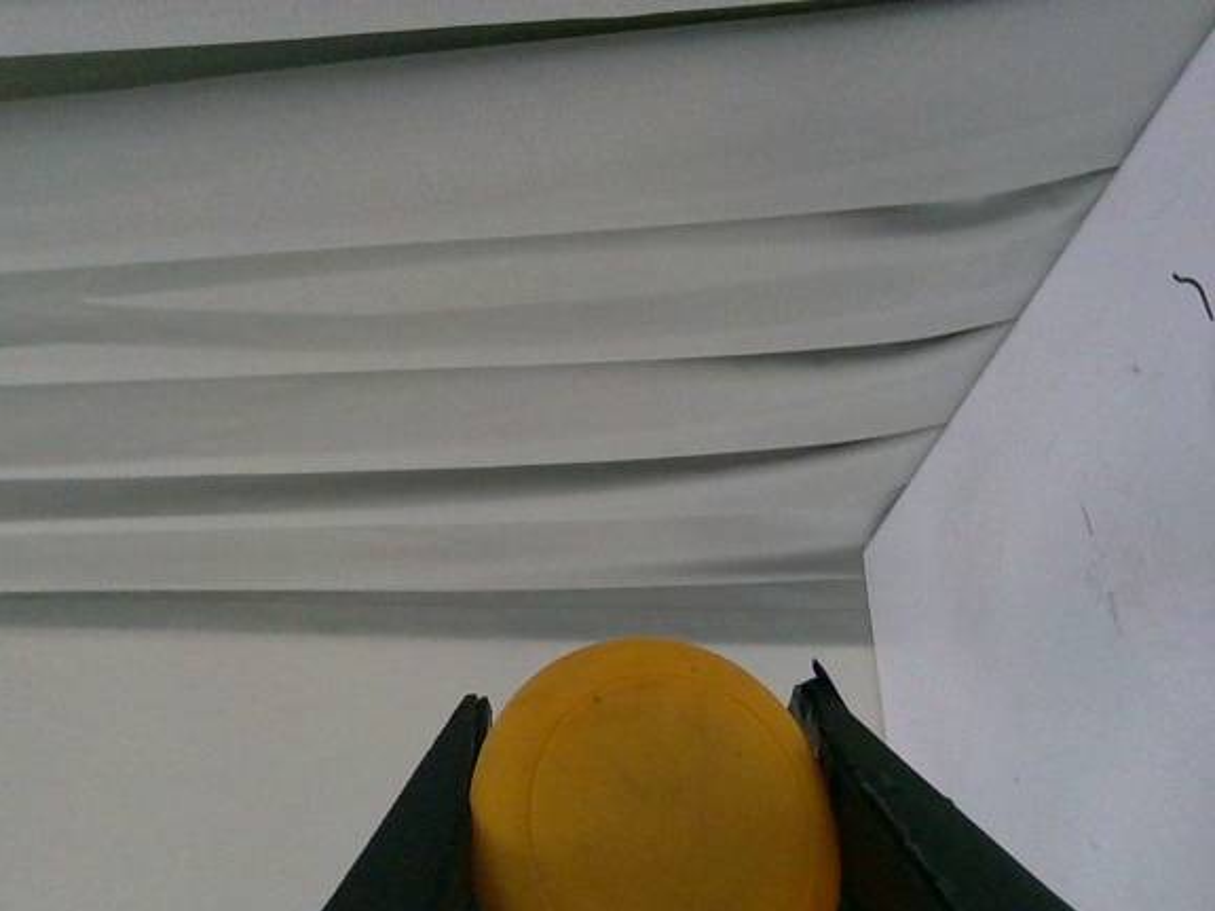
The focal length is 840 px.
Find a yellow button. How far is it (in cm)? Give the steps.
Pixel: (658, 850)
Edges: (474, 826), (833, 826)
Size in pixels = 833 - 474 = 359 px
True size ≈ 3.6 cm
Depth = focal length · true size / size in pixels = 840 · 3.6 / 359 = 8.4 cm
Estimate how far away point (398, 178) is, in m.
0.345
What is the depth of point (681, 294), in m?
0.440
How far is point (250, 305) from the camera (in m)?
0.430
